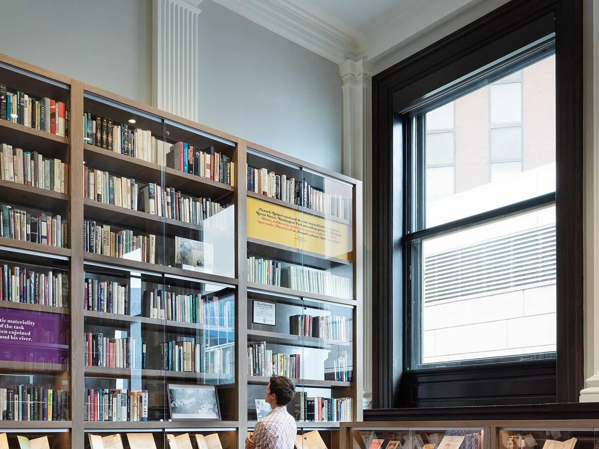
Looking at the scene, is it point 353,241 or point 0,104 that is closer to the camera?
point 0,104

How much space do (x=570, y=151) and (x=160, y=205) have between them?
2.75m

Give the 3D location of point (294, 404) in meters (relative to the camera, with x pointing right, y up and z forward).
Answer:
(-0.04, -1.27, 5.42)

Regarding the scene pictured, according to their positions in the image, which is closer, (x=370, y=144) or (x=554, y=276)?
(x=554, y=276)

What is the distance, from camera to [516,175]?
5.71 meters

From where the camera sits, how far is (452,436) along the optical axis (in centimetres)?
446

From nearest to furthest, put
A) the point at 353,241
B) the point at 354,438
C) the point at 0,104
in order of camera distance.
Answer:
the point at 0,104 → the point at 354,438 → the point at 353,241

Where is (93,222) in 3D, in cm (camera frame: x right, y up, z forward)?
(-121, 1, 454)

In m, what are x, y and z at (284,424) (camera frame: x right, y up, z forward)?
(-0.09, -1.18, 4.52)

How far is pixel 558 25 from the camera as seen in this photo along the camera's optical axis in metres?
5.34

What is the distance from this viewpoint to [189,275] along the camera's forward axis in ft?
16.2

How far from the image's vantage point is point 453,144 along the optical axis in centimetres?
630

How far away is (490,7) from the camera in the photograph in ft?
19.5

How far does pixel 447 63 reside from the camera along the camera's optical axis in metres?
6.28

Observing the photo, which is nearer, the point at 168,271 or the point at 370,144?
the point at 168,271

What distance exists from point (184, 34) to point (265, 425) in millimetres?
2956

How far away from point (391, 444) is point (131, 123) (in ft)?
8.57

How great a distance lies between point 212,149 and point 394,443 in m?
2.29

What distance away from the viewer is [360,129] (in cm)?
688

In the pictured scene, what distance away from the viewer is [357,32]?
697 cm

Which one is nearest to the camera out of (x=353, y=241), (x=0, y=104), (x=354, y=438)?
(x=0, y=104)

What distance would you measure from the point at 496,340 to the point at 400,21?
2861 mm

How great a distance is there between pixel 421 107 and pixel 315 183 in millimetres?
1361
